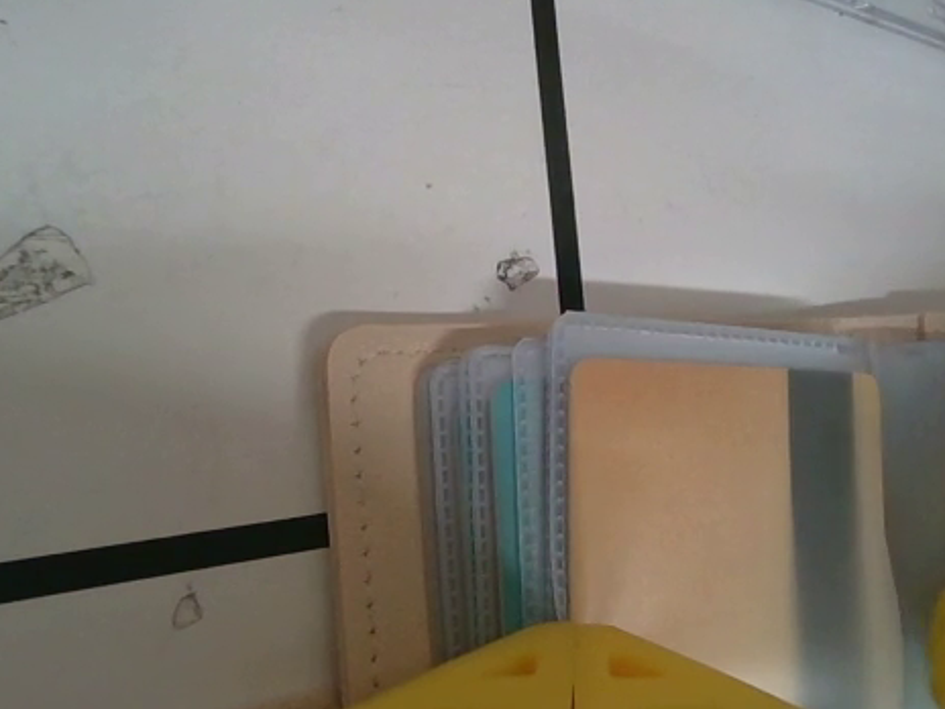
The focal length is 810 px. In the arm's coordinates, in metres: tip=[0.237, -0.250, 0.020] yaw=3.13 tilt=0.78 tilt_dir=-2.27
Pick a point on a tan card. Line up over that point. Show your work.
Tan card: pixel (687, 512)
Spot straight below the gripper: (521, 643)
Error right in the picture ~ 0.018 m
Error up in the picture ~ 0.017 m
Picture right, in the arm's axes = (cos(yaw), sin(yaw)) = (cos(3.13), sin(3.13)) = (-1.000, 0.012)
Picture up, in the arm's axes = (-sin(yaw), cos(yaw)) = (-0.012, -1.000)
Move = error right * picture right + error up * picture up = 0.018 * (-1.000, 0.012) + 0.017 * (-0.012, -1.000) = (-0.018, -0.017) m
Goal = tip + move = (0.237, -0.250) + (-0.018, -0.017) = (0.219, -0.267) m
Length of the move = sqrt((-0.018)**2 + (-0.017)**2) = 0.025 m
Lined up before moving (within 0.02 m)? 0.025 >= 0.02, so no
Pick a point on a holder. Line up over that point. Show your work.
Holder: pixel (379, 492)
Spot straight below the gripper: (521, 643)
Error right in the picture ~ -0.020 m
Error up in the picture ~ 0.021 m
Picture right, in the arm's axes = (cos(yaw), sin(yaw)) = (cos(3.13), sin(3.13)) = (-1.000, 0.012)
Picture up, in the arm's axes = (-sin(yaw), cos(yaw)) = (-0.012, -1.000)
Move = error right * picture right + error up * picture up = -0.020 * (-1.000, 0.012) + 0.021 * (-0.012, -1.000) = (0.020, -0.021) m
Goal = tip + move = (0.237, -0.250) + (0.020, -0.021) = (0.257, -0.271) m
Length of the move = sqrt(0.020**2 + (-0.021)**2) = 0.029 m
Lined up before moving (within 0.02 m)? 0.029 >= 0.02, so no
